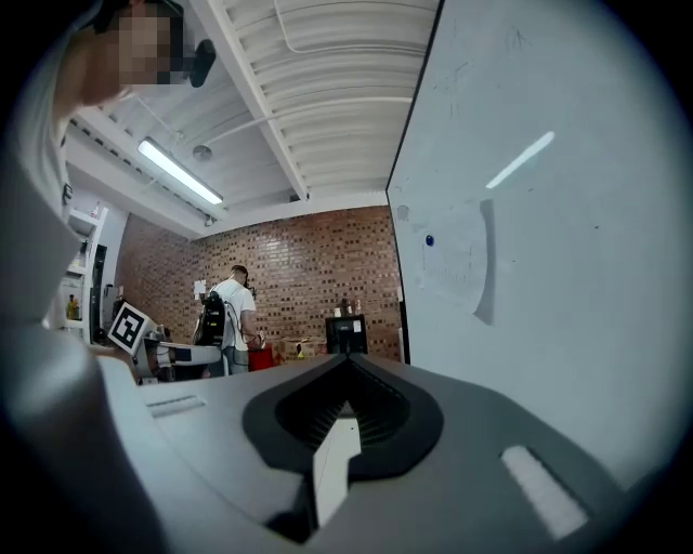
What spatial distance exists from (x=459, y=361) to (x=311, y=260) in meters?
1.93

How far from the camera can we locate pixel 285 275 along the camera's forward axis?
6.807 ft

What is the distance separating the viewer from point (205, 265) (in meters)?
2.25

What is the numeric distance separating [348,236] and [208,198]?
67.40 inches

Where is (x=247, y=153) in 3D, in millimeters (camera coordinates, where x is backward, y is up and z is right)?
(-1369, 1334, -1096)

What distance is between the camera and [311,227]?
2.10m

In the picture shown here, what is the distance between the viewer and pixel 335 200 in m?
2.09

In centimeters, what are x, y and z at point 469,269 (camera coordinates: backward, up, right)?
(-27.9, 1.0, 23.9)

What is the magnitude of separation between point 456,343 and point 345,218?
197.6 centimetres

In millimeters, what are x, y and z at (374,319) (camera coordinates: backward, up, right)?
(-1898, -532, 312)

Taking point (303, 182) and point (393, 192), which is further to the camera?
point (303, 182)

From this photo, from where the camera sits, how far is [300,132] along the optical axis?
4.075 ft

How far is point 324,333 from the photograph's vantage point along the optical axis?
1.94 meters

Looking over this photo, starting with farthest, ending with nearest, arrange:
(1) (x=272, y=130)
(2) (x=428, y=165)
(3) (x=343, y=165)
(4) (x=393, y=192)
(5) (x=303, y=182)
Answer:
(5) (x=303, y=182) → (3) (x=343, y=165) → (1) (x=272, y=130) → (4) (x=393, y=192) → (2) (x=428, y=165)

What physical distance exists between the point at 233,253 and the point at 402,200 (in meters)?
2.56

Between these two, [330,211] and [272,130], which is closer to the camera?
[272,130]

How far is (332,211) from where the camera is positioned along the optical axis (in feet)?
6.86

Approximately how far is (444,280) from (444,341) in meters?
0.16

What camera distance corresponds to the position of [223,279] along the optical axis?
7.147 ft

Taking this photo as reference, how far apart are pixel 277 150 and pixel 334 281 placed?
1553 millimetres

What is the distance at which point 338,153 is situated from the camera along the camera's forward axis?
60.45 inches

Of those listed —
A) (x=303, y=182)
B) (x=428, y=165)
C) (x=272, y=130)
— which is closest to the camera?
(x=428, y=165)
